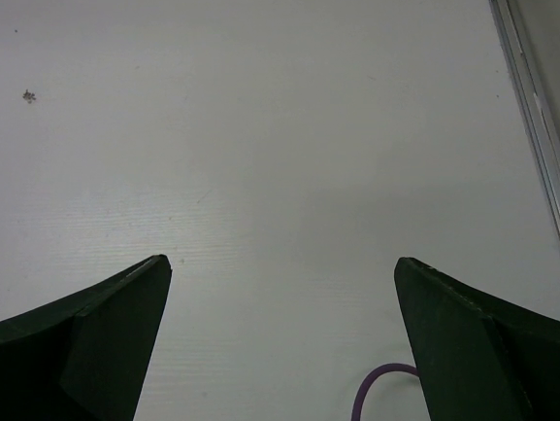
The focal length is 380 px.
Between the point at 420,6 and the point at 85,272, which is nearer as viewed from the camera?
the point at 85,272

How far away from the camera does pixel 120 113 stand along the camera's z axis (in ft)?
1.520

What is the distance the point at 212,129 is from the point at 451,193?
28.2cm

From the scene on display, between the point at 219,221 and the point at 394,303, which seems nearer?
the point at 394,303

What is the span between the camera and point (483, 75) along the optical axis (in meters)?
0.473

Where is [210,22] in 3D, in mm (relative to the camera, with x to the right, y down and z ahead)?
(-94, -252, 512)

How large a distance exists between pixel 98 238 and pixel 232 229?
0.472 ft

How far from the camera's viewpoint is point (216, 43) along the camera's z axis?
49.9 cm

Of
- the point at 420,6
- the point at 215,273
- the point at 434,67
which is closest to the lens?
the point at 215,273

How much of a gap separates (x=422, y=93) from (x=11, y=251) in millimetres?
501

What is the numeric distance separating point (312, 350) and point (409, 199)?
189 mm

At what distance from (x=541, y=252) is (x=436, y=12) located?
13.32 inches

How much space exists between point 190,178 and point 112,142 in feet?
0.357

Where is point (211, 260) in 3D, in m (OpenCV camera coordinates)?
(-0.071, 0.051, 0.397)

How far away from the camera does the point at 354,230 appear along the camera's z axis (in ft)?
1.327

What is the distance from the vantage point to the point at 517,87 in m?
0.467

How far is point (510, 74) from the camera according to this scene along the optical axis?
1.554 ft

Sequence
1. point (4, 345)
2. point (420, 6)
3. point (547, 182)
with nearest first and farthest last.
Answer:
1. point (4, 345)
2. point (547, 182)
3. point (420, 6)

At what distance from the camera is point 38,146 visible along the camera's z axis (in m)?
0.449

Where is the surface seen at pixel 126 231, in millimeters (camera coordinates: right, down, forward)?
(-164, 23, 409)

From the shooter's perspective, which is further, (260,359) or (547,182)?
(547,182)

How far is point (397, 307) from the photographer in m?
0.376

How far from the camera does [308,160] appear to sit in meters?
0.435
